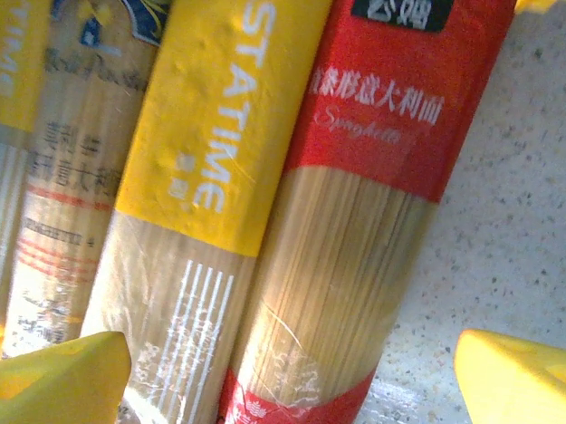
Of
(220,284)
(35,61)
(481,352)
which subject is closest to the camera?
(481,352)

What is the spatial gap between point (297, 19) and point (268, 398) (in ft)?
0.576

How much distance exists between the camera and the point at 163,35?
191 mm

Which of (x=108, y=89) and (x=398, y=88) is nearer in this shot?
(x=398, y=88)

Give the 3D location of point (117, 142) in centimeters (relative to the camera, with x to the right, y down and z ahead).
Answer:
(-9.1, -3.8, 19.5)

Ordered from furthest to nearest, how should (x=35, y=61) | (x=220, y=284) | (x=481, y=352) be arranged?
(x=35, y=61) → (x=220, y=284) → (x=481, y=352)

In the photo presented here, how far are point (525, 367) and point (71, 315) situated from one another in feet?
0.710

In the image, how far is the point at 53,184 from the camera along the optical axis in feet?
0.651

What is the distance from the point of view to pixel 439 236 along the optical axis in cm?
17.4

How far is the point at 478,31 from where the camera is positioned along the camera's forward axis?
144 mm

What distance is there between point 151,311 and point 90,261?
0.048m

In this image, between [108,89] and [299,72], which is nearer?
[299,72]

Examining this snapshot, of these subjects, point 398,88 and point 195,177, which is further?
point 195,177

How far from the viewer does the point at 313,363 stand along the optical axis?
159 millimetres

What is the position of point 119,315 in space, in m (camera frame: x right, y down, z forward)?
(-0.088, 0.056, 0.189)

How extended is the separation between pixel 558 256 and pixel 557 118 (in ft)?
0.209

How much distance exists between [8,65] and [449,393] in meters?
0.303

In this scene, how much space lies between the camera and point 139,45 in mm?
190

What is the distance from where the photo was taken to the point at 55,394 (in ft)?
0.215

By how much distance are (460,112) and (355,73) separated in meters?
0.048

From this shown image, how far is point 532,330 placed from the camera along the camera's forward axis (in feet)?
0.535

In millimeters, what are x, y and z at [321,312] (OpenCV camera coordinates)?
(17, 45, 158)

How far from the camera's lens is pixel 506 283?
0.545ft
